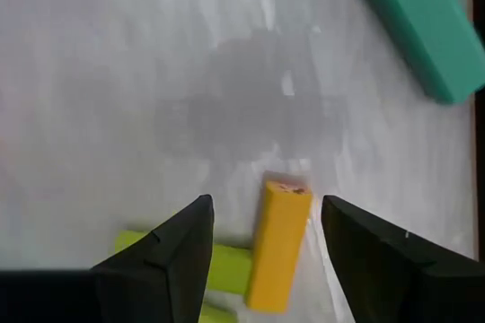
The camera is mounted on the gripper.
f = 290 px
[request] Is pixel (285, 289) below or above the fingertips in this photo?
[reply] below
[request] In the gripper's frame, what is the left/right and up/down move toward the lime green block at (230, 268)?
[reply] 0.6 inches to the left / 2.3 inches down
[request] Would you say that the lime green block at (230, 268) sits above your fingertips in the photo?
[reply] no
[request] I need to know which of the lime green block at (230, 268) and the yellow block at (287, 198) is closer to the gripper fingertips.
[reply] the yellow block
